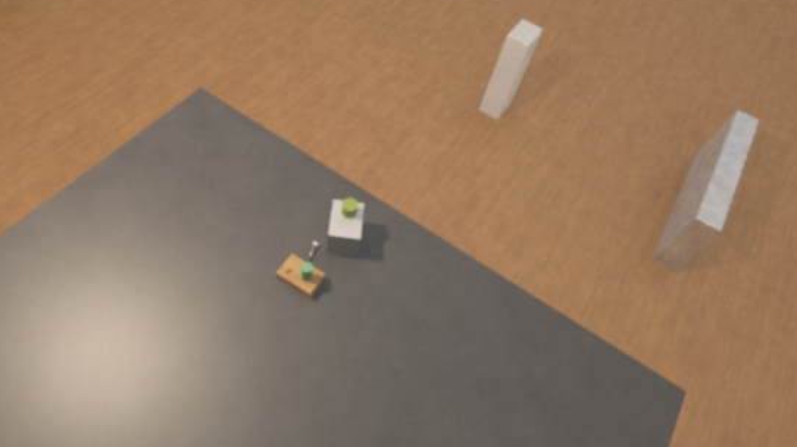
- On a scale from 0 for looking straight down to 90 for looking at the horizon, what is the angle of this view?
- around 34°
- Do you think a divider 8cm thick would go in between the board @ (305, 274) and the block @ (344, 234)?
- no
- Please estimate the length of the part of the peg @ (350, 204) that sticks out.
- around 2cm
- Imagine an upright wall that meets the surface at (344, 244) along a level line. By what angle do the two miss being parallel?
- around 1°
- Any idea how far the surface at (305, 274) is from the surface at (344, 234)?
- around 8cm
